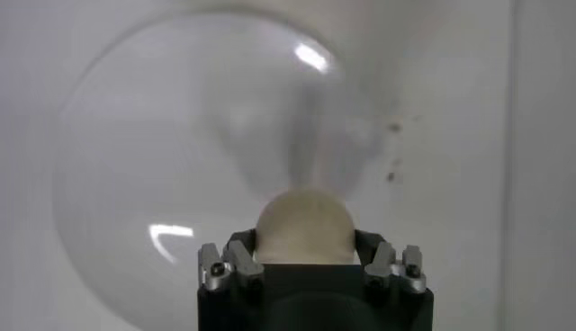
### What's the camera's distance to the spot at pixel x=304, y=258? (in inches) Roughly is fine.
roughly 8 in

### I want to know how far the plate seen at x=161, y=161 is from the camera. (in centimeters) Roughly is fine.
roughly 29 cm

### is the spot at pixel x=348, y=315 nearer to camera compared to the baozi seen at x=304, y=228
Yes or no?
yes

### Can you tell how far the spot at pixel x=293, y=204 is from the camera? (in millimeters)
roughly 216 mm

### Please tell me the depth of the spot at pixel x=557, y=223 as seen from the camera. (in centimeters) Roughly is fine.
roughly 33 cm

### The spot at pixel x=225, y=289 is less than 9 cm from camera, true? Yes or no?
no

